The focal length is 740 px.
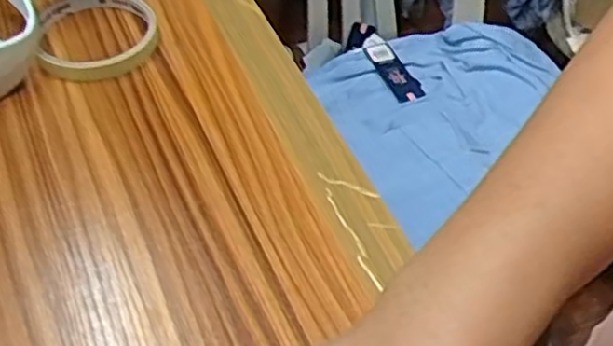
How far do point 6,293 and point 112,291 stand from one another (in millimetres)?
54

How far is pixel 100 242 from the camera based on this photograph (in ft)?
1.331

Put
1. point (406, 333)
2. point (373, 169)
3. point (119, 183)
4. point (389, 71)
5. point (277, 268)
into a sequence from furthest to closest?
point (389, 71) → point (373, 169) → point (119, 183) → point (277, 268) → point (406, 333)

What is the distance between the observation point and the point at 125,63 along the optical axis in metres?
0.486

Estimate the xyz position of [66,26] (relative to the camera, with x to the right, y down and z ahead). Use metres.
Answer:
(-0.170, -0.104, 0.526)

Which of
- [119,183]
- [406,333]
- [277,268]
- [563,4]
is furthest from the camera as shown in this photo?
[563,4]

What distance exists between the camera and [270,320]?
0.372 metres

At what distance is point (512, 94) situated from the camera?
106.0cm

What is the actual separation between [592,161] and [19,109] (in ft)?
1.190

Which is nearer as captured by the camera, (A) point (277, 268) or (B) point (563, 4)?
(A) point (277, 268)

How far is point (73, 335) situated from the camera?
1.210 feet

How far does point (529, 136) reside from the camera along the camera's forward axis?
258 mm

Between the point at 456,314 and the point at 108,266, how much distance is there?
234 mm

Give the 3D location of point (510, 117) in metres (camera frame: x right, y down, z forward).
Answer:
(0.288, -0.079, 1.036)

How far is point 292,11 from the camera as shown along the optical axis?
1.673m

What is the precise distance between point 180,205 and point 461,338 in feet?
0.794

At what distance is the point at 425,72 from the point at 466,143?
6.22 inches

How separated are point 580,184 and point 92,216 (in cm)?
27.9

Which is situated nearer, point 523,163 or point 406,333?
point 406,333

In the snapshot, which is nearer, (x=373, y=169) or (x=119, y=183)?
(x=119, y=183)

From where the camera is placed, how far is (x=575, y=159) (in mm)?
240

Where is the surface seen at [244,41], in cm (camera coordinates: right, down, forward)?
(-4.4, -9.3, 51.9)

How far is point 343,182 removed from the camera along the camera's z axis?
433 mm
